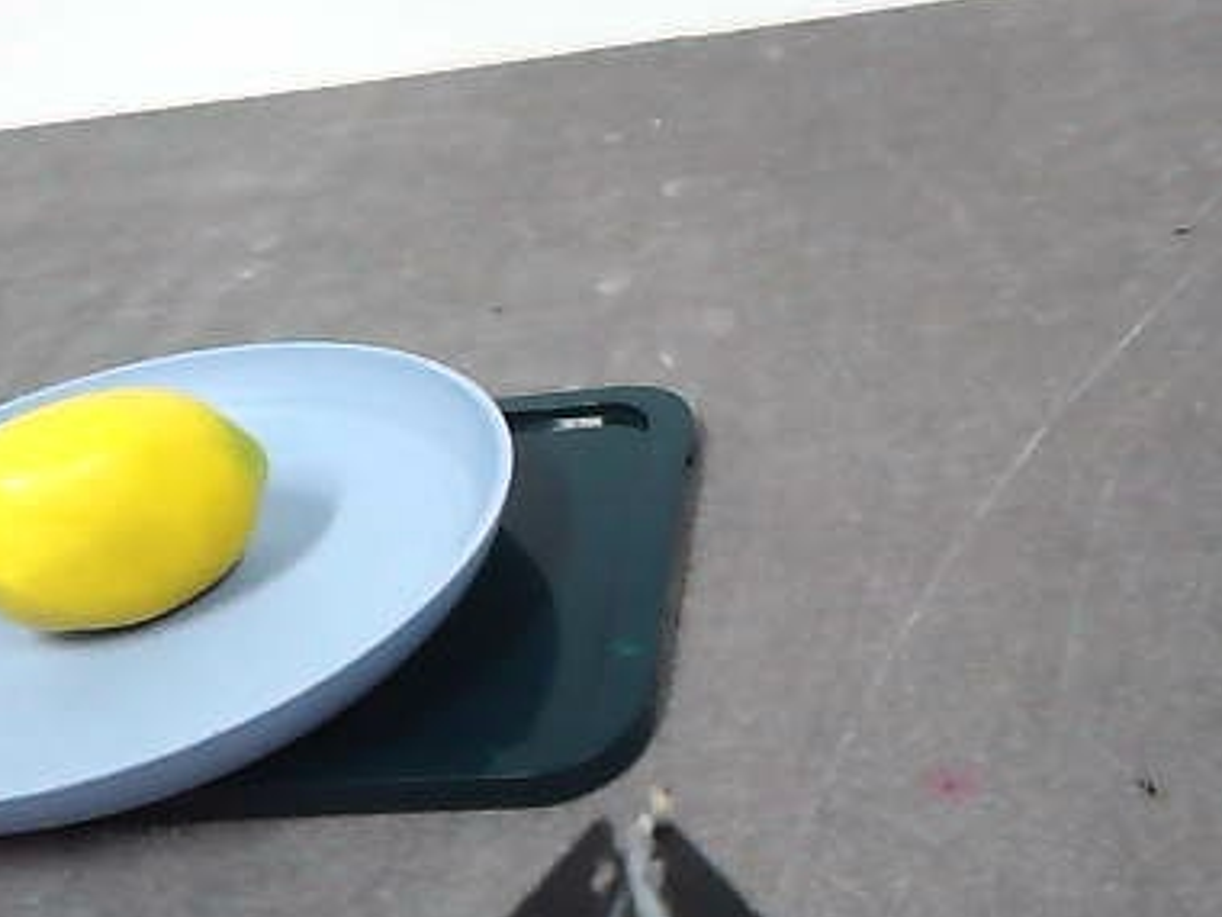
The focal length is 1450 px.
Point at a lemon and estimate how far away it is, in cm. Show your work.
Pixel: (85, 516)
Edge pixels: (93, 394), (93, 629)
Apparent span = 629 - 394 = 235 px
Physical span ≈ 5.6 cm
Depth = focal length * physical span / apparent span = 1450 * 5.6 / 235 = 34.6 cm
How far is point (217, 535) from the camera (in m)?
0.351
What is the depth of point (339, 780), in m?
0.307
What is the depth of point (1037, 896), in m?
0.262
